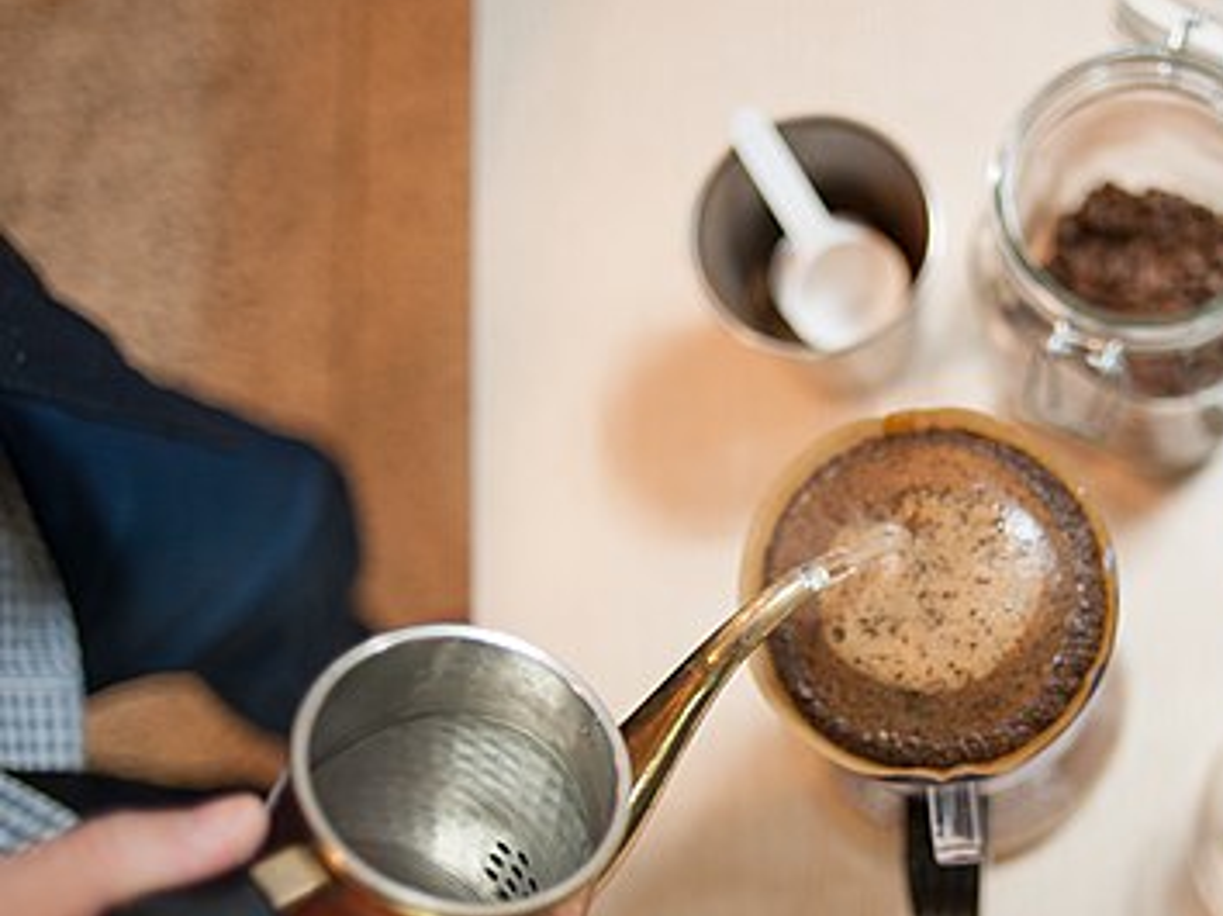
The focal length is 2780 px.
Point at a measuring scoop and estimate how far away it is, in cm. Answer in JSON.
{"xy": [820, 250], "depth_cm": 90.6}
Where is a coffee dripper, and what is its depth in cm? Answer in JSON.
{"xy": [879, 755], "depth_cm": 83.3}
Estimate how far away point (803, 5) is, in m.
0.948
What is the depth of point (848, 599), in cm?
83.6
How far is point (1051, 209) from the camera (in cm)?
91.3
